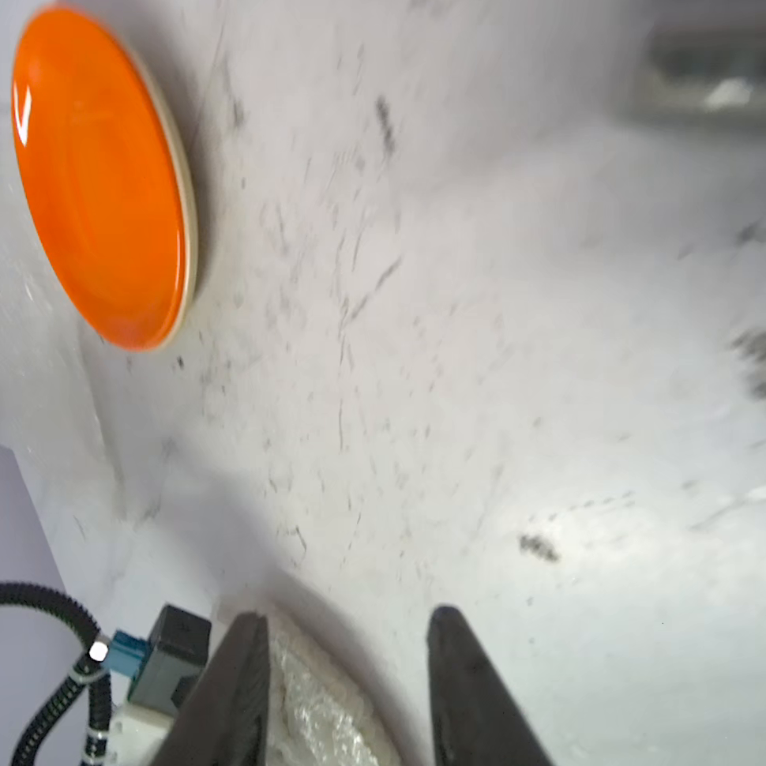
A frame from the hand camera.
Q1. up or down in the cam view to aim at the orange plate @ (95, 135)
Return JSON.
A1. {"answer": "up"}

Q2. What lateral offset separates the orange plate from the gripper's fingertips in cm? Return JSON. Use signs: + is right.
A2. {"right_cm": -12.4}

